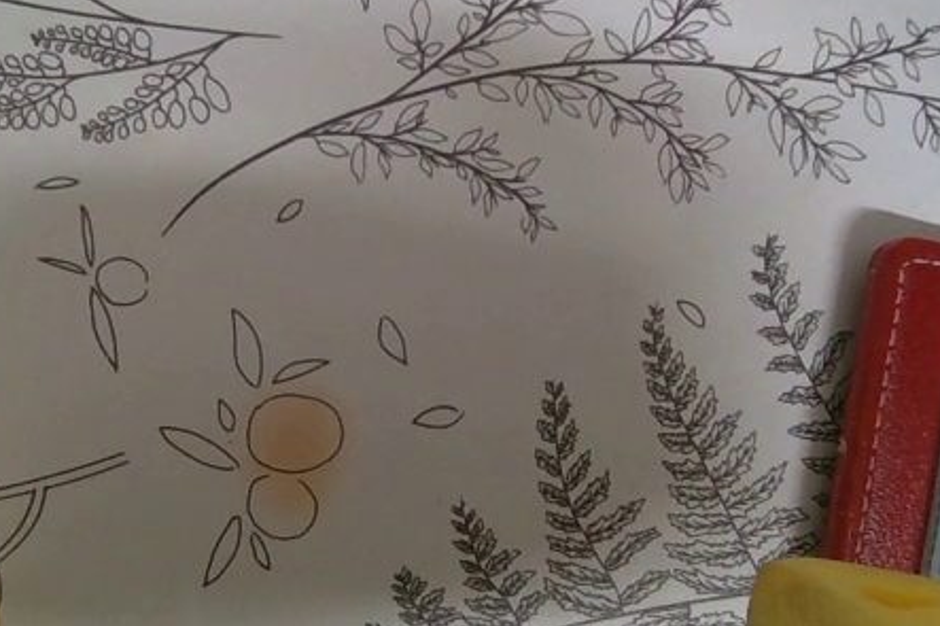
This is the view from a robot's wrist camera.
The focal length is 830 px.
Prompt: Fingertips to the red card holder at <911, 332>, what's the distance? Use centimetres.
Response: 8 cm

